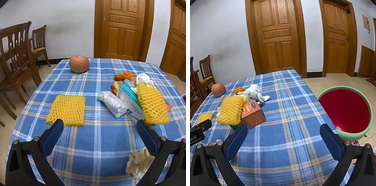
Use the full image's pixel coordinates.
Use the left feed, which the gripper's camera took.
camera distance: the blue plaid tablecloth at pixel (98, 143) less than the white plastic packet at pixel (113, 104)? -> Yes.
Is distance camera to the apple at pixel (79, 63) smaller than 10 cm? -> No.
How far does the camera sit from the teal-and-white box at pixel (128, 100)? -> 16.6 cm.
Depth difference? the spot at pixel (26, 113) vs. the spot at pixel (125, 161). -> 8.1 cm.
